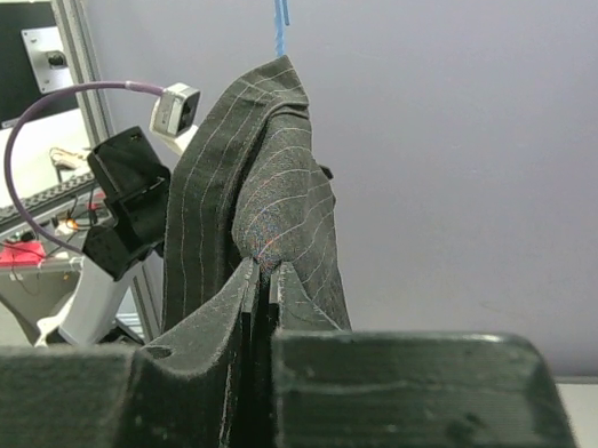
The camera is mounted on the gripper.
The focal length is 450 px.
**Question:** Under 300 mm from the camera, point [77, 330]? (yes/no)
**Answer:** No

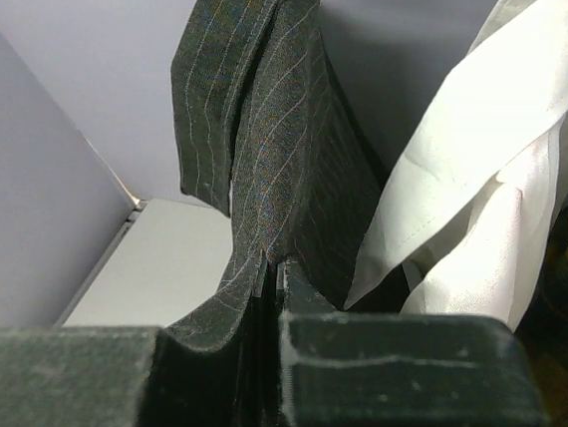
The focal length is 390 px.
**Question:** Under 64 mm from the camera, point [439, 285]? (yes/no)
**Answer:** No

